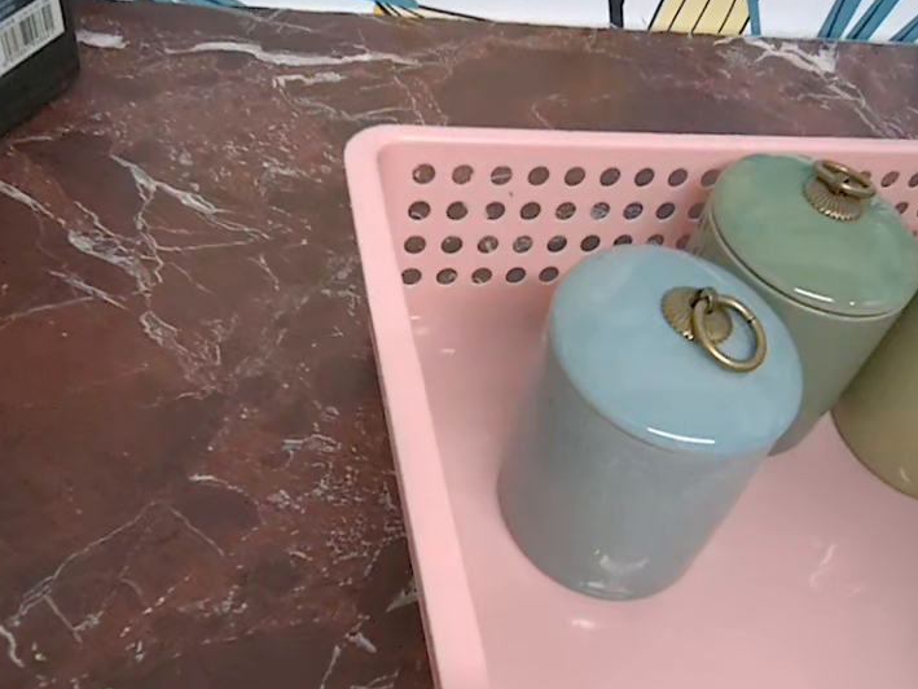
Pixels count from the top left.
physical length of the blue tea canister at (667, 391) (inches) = 4.3
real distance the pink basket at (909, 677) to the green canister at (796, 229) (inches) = 6.1
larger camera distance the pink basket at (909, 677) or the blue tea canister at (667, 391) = pink basket
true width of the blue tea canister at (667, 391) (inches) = 2.7
